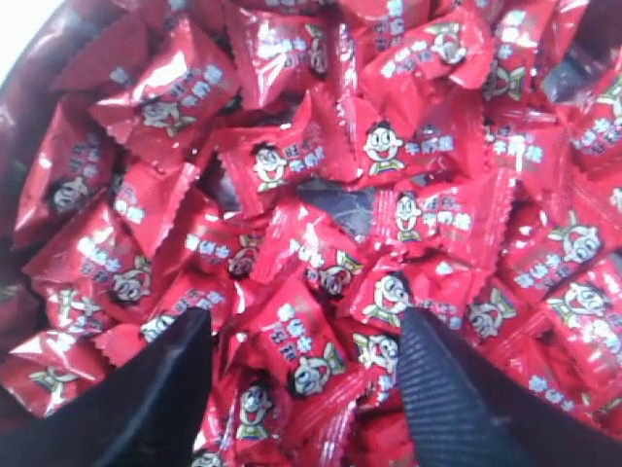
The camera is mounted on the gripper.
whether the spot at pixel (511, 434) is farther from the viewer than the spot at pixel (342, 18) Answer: no
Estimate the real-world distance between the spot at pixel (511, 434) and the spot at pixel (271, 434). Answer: My estimate is 8.2 centimeters.
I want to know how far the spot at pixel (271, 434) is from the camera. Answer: The depth is 13.3 centimeters.
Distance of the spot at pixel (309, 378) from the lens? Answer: Around 12.7 centimeters.
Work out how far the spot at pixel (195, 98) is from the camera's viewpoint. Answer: Looks like 13.1 centimeters.
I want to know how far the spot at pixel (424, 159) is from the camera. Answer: The depth is 14.1 centimeters.
